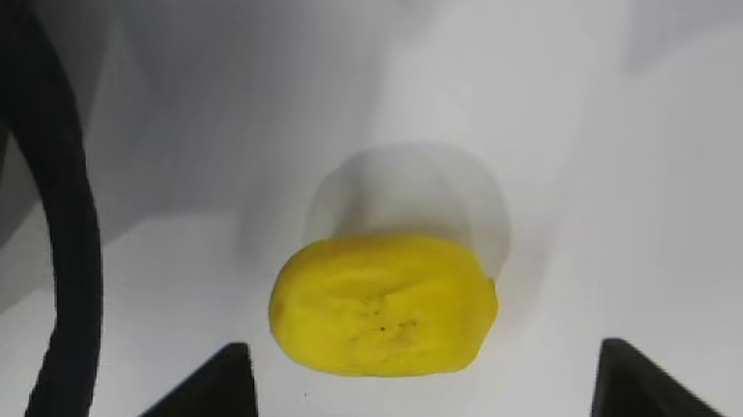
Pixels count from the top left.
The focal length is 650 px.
**Question:** How far should you strafe to line up with the lemon seen at [384, 303], in cm? Reply in plain English.
**Answer:** The TCP must translate sideways to align with the lemon seen at [384, 303], by 0.9 centimeters to the left.

**Question:** Compute the distance along the gripper's forward axis from the finger tips to the lemon seen at [384, 303]. Report lengths in cm. Reply in plain English.
**Answer:** Depth-wise, along the approach, the lemon seen at [384, 303] lies in front of the fingers by 6.0 centimeters.

